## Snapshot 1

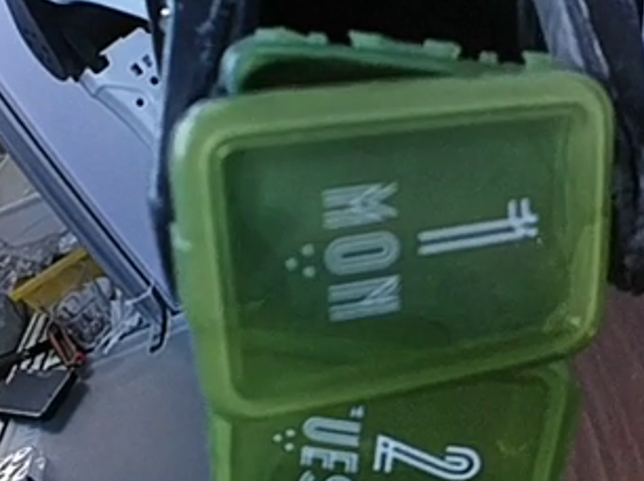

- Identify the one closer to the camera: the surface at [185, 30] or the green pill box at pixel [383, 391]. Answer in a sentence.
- The green pill box at pixel [383, 391] is in front.
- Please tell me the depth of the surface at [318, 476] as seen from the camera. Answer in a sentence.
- The camera is 0.078 m from the surface at [318, 476].
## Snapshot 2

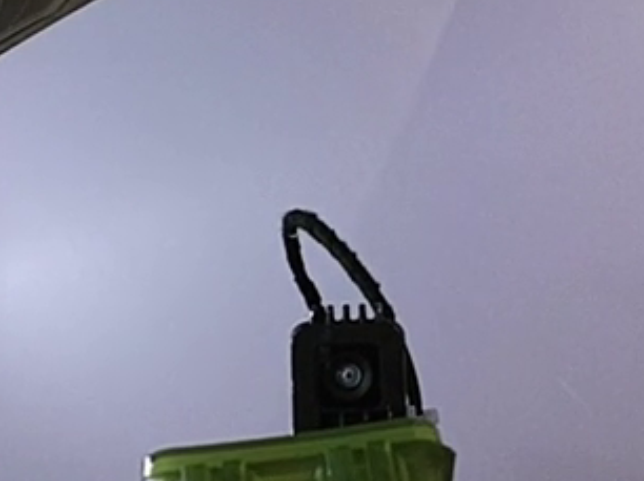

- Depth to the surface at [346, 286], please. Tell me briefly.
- About 0.696 m from the camera.
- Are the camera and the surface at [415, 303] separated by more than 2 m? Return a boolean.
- false
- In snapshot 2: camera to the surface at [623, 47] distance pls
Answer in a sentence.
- I'd estimate 0.742 m.
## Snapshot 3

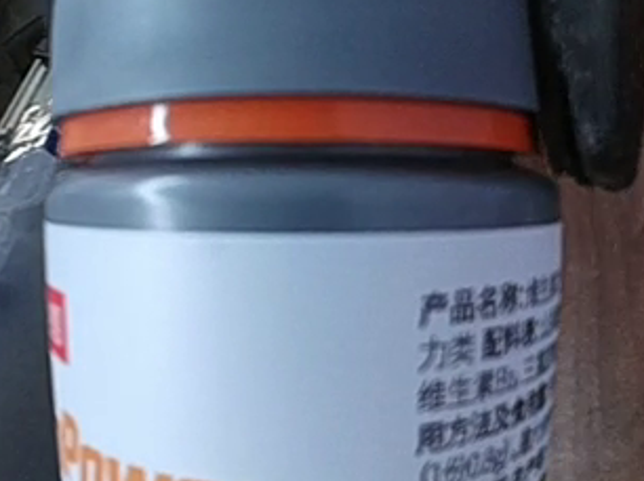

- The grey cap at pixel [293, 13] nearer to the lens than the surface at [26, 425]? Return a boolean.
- true
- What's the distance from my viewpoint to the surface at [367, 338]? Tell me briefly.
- Around 0.048 m.
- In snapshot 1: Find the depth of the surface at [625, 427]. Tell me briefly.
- Estimated at 0.438 m.
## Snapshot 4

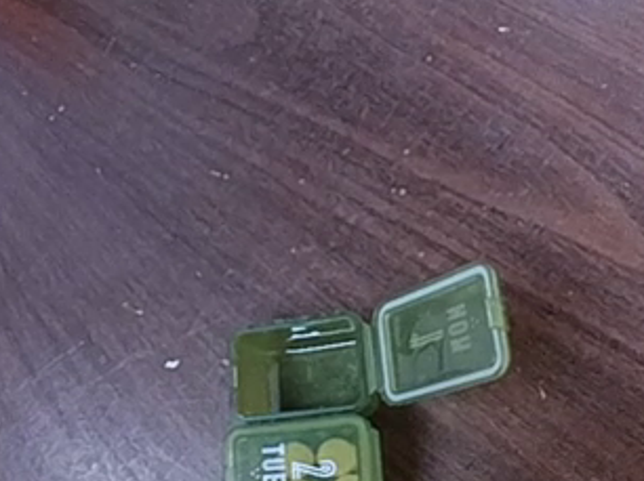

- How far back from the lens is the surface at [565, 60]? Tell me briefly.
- Looks like 0.227 m.
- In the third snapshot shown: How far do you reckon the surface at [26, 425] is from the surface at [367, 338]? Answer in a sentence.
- I'd say 0.497 m.
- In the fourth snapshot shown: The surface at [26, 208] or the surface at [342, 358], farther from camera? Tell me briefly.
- The surface at [26, 208].
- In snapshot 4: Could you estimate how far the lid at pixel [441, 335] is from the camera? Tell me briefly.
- Maybe 0.176 m.
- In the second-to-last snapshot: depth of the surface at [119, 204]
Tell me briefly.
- Roughly 0.051 m.
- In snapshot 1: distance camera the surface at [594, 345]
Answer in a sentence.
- The depth is 0.507 m.
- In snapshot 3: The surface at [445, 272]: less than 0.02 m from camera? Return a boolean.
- false
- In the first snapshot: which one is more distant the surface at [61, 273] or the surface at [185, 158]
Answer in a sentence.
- The surface at [61, 273] is further.
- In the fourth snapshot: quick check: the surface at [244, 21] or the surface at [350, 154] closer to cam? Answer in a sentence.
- That's the surface at [350, 154].
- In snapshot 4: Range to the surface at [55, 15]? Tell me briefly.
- 0.321 m, roughly.
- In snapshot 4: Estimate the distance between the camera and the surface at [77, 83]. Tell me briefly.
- 0.295 m from the camera.
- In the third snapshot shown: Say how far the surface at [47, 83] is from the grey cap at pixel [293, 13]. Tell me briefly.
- approx 0.793 m
